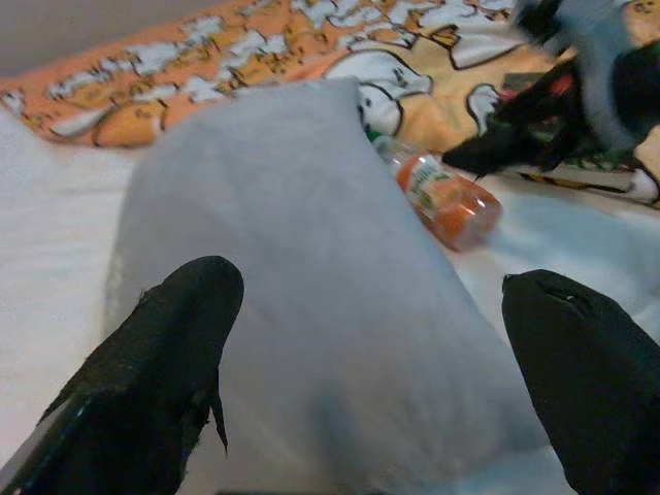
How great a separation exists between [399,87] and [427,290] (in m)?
0.366

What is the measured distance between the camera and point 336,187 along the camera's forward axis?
270 millimetres

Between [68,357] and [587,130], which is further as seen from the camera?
[68,357]

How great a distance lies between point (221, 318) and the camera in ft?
0.293

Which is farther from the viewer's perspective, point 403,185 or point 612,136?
point 403,185

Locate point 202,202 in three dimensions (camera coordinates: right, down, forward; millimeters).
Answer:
(-84, -30, 273)

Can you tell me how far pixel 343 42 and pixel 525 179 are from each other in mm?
503

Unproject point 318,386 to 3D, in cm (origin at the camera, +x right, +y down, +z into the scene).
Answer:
(-0.7, 6.4, 19.8)

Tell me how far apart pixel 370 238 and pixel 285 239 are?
4.9 centimetres

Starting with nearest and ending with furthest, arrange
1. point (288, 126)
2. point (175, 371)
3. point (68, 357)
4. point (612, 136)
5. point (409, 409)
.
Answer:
point (175, 371) < point (409, 409) < point (612, 136) < point (288, 126) < point (68, 357)

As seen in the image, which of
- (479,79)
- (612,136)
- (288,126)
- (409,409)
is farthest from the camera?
(479,79)

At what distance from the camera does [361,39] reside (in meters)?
0.774

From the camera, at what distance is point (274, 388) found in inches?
7.87

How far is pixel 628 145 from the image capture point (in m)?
0.257

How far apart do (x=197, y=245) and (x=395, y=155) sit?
25.2cm

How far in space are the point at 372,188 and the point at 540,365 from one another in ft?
0.684

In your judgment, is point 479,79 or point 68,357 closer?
point 68,357

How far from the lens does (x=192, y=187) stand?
0.953 ft

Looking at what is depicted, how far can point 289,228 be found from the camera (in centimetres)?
24.4

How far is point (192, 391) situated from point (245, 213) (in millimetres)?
190

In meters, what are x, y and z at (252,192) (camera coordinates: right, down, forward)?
(-0.051, -0.036, 0.267)

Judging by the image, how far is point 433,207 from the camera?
38.3cm

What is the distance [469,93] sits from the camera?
0.535 metres
